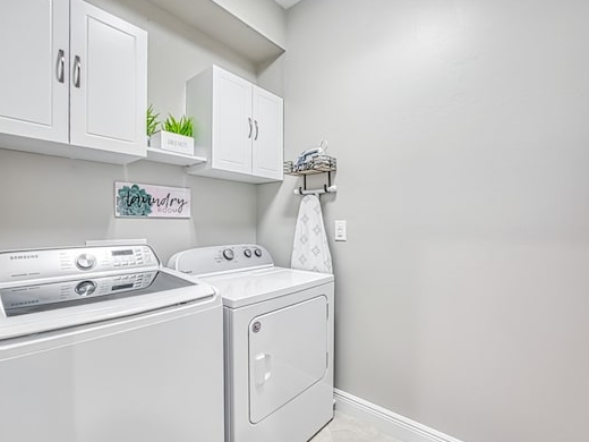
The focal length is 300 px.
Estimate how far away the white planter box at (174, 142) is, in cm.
168.4
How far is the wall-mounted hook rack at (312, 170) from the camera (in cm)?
203.7
